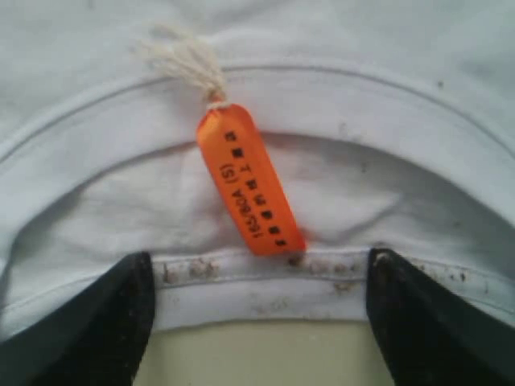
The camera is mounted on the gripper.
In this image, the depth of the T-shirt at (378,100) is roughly 10.8 centimetres.
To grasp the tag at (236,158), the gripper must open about 1.6 centimetres.
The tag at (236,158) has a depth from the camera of 10.3 centimetres.
